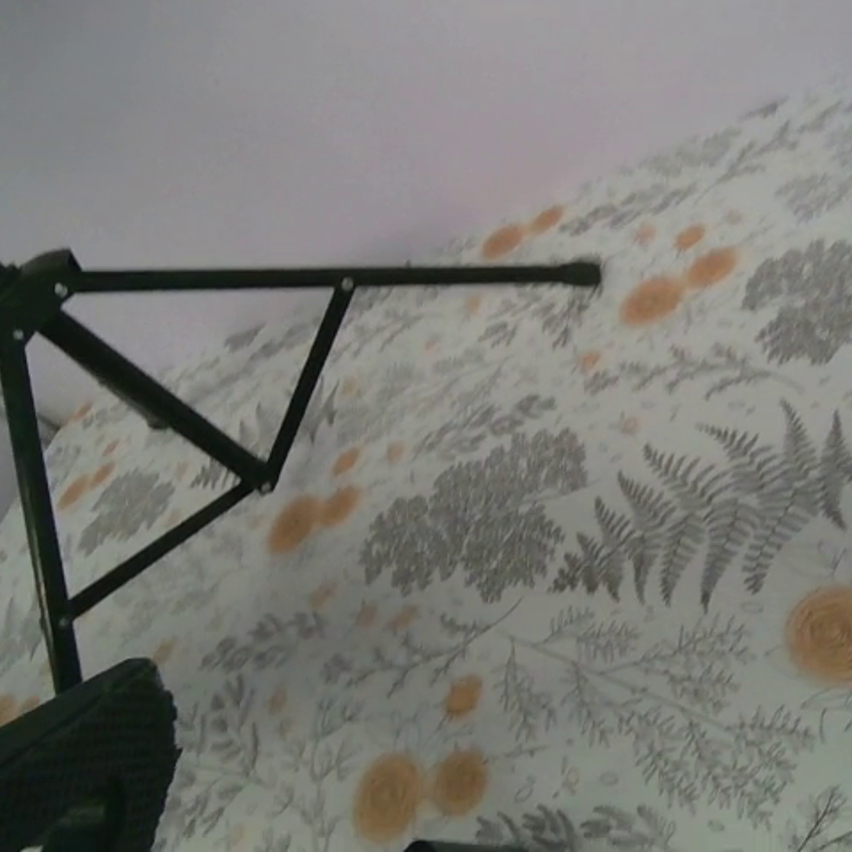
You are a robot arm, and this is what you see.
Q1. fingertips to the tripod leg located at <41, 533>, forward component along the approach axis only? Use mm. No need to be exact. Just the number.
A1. 246

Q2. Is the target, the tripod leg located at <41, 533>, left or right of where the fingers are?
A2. left

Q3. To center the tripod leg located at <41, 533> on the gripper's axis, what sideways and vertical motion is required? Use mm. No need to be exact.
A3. 262 to the left, 139 down

